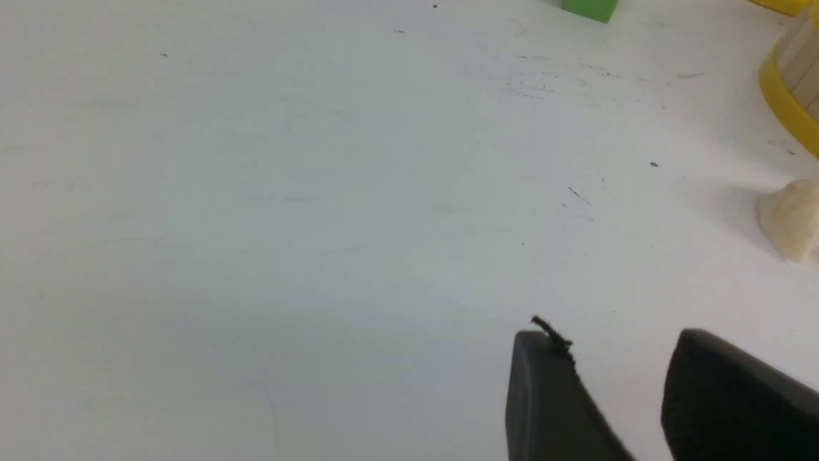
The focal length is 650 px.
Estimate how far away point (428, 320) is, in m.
0.249
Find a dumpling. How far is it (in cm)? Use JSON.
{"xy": [790, 218], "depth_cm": 31.6}
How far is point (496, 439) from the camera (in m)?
0.219
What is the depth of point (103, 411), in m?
0.201
